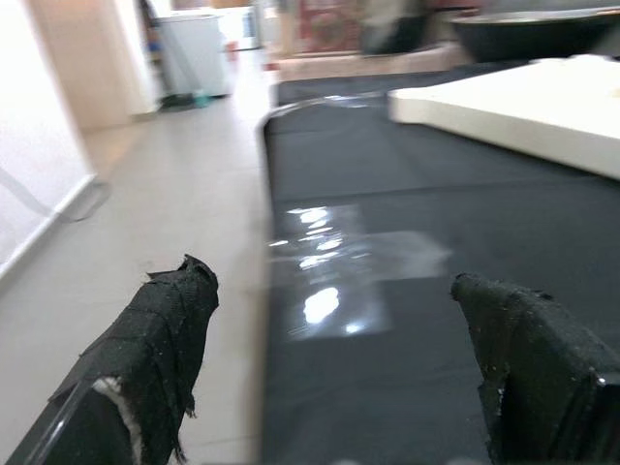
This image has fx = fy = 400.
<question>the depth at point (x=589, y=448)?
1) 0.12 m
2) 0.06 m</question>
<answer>2</answer>
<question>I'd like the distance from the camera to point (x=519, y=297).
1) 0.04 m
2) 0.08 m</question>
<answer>2</answer>
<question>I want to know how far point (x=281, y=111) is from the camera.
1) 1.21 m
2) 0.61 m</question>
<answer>2</answer>
